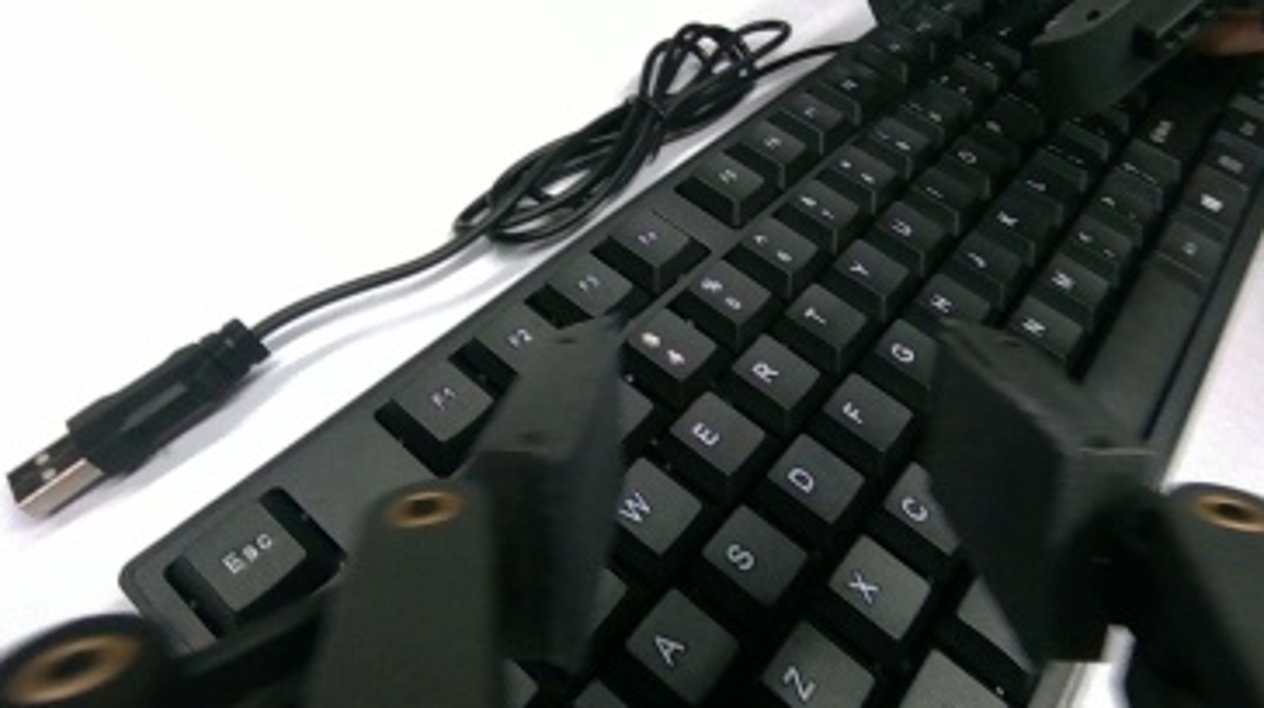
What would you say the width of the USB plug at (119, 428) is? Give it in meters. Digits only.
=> 0.012
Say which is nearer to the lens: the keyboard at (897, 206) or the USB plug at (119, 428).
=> USB plug
